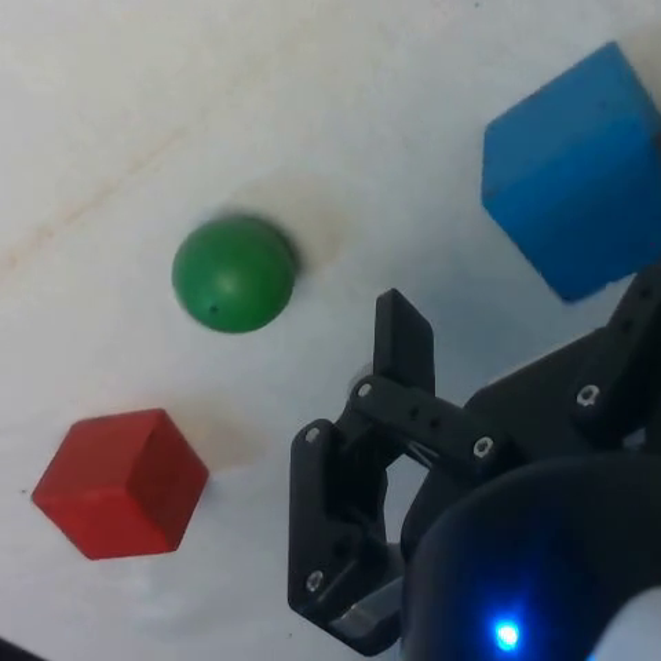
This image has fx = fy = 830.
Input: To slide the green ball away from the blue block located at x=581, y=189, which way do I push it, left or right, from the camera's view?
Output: Left
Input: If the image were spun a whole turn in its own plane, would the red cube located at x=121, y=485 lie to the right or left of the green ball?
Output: Left
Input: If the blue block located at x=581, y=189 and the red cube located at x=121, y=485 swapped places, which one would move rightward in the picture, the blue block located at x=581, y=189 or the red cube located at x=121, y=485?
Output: The red cube
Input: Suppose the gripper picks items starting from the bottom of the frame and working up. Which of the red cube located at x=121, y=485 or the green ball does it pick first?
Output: The red cube
